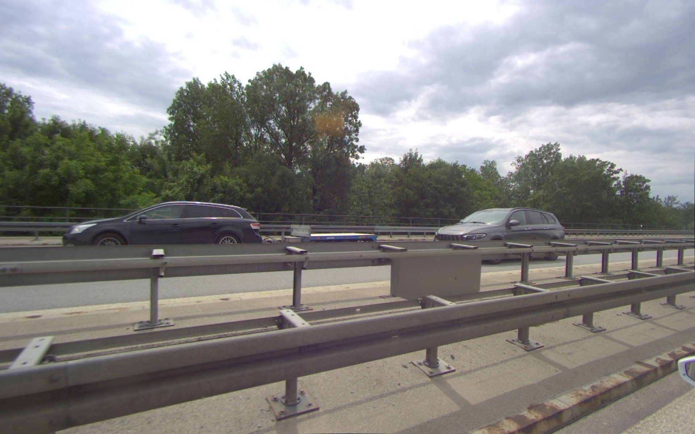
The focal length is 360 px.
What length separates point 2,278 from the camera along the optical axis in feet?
9.48

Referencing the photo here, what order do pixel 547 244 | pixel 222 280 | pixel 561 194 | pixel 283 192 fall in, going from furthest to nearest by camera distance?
pixel 561 194, pixel 283 192, pixel 547 244, pixel 222 280

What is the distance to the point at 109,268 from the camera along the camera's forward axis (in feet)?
10.7

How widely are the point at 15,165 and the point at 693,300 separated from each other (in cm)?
3073

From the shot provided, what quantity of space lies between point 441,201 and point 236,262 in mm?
36185

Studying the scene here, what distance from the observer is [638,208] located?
2398 inches

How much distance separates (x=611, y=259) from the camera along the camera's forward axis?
9210 mm

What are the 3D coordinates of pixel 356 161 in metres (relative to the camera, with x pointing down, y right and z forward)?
(-6.76, 0.73, 43.41)

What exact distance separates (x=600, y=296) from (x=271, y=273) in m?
4.58

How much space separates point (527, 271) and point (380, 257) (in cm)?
327

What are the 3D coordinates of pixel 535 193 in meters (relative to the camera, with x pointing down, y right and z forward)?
(-4.06, 29.53, 56.85)

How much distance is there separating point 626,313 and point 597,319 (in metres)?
0.66

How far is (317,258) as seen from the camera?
4.32 meters

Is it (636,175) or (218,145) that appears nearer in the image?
(218,145)

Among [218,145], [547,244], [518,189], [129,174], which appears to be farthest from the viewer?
[518,189]

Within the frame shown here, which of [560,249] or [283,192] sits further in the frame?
[283,192]

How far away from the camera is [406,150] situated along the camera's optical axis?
140 ft

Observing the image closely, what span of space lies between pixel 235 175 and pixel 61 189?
42.0ft

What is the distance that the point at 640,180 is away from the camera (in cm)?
6113

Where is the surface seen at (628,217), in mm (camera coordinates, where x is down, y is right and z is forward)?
(-354, 47848, 61289)

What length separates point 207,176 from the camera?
29.9m

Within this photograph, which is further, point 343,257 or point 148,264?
point 343,257

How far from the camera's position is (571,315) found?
4.65m
